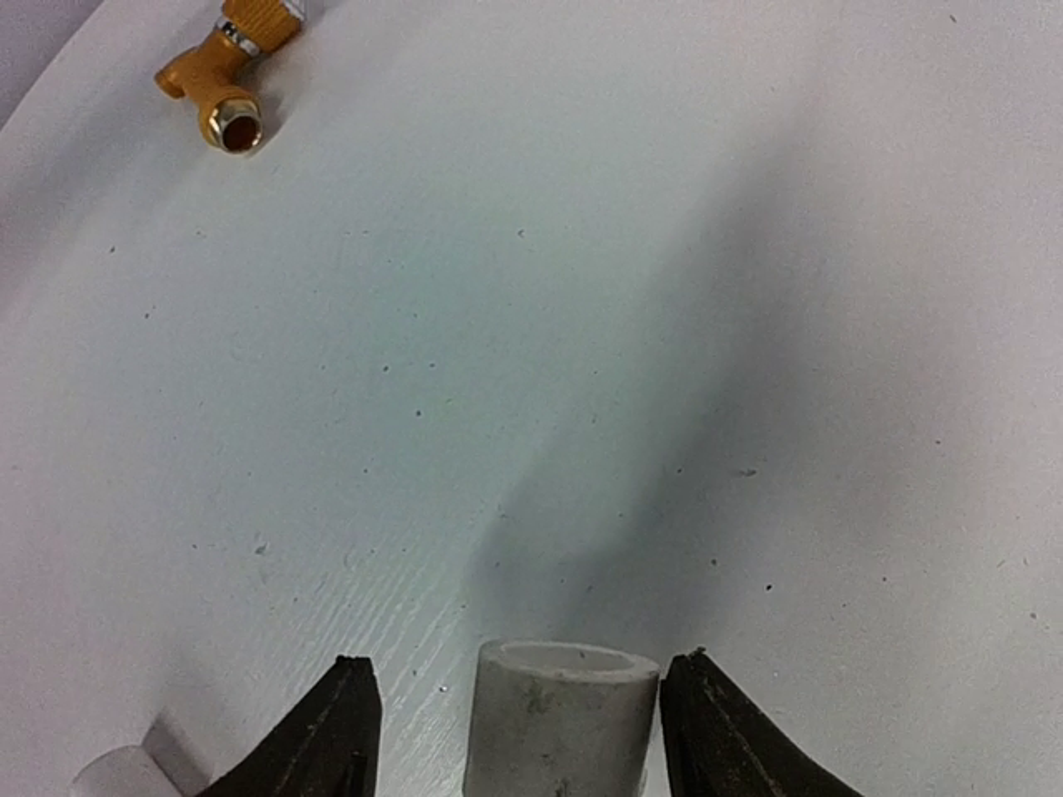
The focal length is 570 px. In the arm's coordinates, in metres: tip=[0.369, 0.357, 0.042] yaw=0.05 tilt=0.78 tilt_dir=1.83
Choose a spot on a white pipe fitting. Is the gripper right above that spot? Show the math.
White pipe fitting: at (562, 713)
Where the gripper would land: (532, 684)
Gap right in the picture ≈ 0.009 m
Gap up in the picture ≈ 0.003 m
Picture right, in the arm's axes = (cos(yaw), sin(yaw)) = (cos(0.05), sin(0.05)) = (0.999, 0.050)
Picture up, in the arm's axes = (-sin(yaw), cos(yaw)) = (-0.050, 0.999)
Move = gap right × picture right + gap up × picture up = 0.009 × (0.999, 0.050) + 0.003 × (-0.050, 0.999) = (0.009, 0.003) m
New position = tip + move = (0.369, 0.357) + (0.009, 0.003) = (0.378, 0.360) m
Distance to move = √(0.009² + 0.003²) = 0.009 m
Lined up (within 0.02 m)? 0.009 < 0.02, so yes
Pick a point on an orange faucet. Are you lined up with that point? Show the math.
Orange faucet: at (253, 29)
Where the gripper would land: (532, 684)
Gap right in the picture ≈ -0.130 m
Gap up in the picture ≈ 0.246 m
Picture right, in the arm's axes = (cos(yaw), sin(yaw)) = (cos(0.05), sin(0.05)) = (0.999, 0.050)
Picture up, in the arm's axes = (-sin(yaw), cos(yaw)) = (-0.050, 0.999)
Move = gap right × picture right + gap up × picture up = -0.130 × (0.999, 0.050) + 0.246 × (-0.050, 0.999) = (-0.142, 0.239) m
New position = tip + move = (0.369, 0.357) + (-0.142, 0.239) = (0.227, 0.596) m
Distance to move = √((-0.142)² + 0.239²) = 0.278 m
Lined up (within 0.02 m)? 0.278 ≥ 0.02, so no
